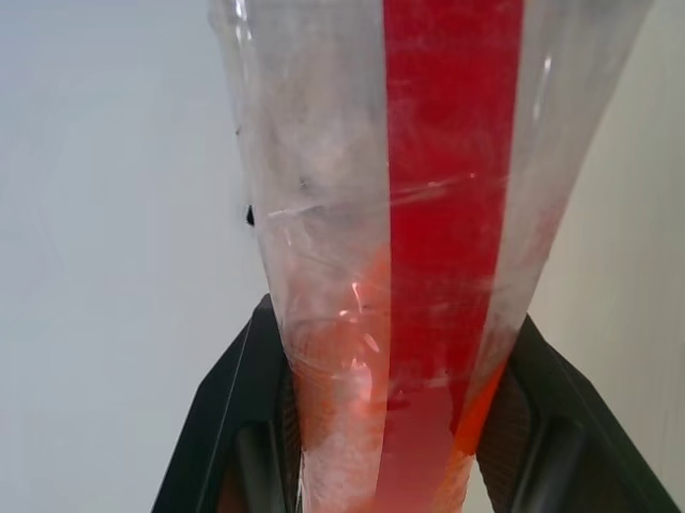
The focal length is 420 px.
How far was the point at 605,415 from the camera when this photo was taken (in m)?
0.06

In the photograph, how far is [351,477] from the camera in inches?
2.86

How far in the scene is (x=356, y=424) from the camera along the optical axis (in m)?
0.07

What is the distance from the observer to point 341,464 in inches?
2.81

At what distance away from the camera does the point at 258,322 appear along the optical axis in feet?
0.23

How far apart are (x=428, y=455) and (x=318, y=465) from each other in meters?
0.02

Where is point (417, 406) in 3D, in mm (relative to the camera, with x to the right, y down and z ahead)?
(11, 22, 64)

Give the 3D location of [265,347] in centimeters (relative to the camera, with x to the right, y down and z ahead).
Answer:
(-1.2, 1.4, 6.7)

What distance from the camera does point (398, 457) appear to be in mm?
70

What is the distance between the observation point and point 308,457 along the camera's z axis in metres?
0.07

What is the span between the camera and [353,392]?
0.06m

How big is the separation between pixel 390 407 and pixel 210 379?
0.03 metres

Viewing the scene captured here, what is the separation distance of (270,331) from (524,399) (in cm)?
4.0

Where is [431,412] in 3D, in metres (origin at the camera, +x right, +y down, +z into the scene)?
(0.013, 0.024, 0.064)

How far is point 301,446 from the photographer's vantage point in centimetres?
7.3
